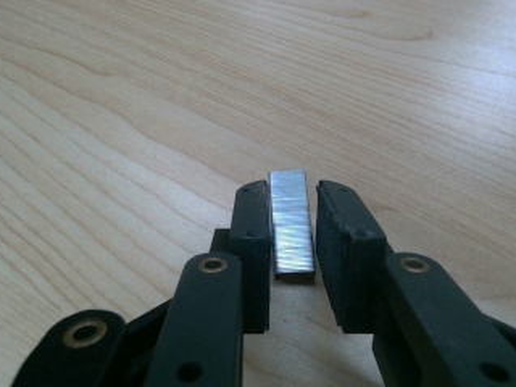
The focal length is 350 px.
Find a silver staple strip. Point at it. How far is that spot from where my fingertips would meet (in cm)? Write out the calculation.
Where the fingertips would meet: at (293, 213), depth ≈ 11.2 cm
Silver staple strip: at (291, 218), depth ≈ 9.5 cm
Ahead = object depth − fingertip depth = 9.5 − 11.2 = -1.7 cm
Right of the fingertips ≈ -0.2 cm
Down from the fingertips ≈ 0.0 cm
Straight-line distance = √(ahead² + right² + down²) = √((-1.7)² + (-0.2)² + 0.0²) = 1.7 cm
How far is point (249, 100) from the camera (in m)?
0.149
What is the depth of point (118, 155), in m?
0.138
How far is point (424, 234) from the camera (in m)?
0.115
